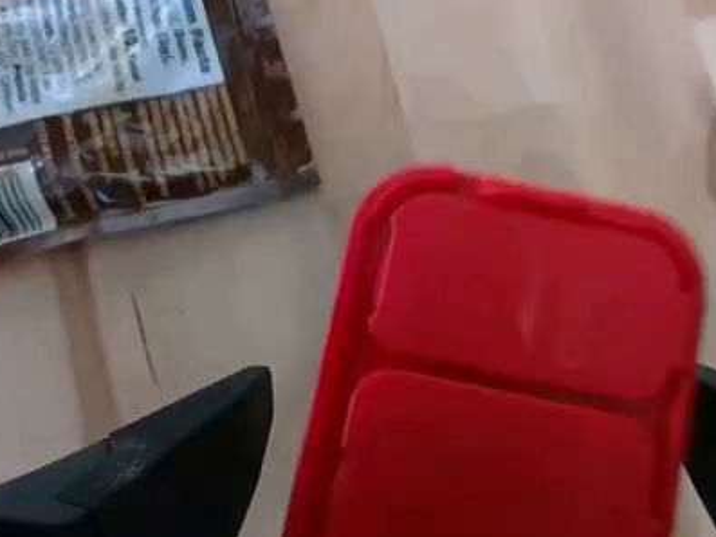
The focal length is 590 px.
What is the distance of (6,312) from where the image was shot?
0.512 feet

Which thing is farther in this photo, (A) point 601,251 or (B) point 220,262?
(B) point 220,262

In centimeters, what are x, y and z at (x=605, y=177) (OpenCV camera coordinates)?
(6.9, -2.5, 15.8)

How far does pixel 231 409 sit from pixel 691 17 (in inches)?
6.67

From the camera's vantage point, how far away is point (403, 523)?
0.07 meters

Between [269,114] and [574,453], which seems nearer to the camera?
[574,453]

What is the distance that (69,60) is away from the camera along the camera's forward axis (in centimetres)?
15.6

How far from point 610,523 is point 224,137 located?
0.419ft

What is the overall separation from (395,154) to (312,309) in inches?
1.88

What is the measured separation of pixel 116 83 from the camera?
0.511ft

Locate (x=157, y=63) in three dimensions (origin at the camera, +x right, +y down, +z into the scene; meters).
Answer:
(-0.052, -0.053, 0.158)

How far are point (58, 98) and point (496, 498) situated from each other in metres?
0.14

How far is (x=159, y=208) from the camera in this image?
15.3cm

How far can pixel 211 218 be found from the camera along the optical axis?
6.23 inches

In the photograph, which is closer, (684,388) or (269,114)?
(684,388)

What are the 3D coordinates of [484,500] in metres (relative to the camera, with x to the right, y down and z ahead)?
(0.015, 0.028, 0.068)

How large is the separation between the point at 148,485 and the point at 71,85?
12.2cm

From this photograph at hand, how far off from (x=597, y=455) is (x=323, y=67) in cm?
13.0

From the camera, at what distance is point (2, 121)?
15.1cm

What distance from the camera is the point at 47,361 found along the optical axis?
6.08 inches

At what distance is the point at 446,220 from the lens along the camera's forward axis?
7.4cm
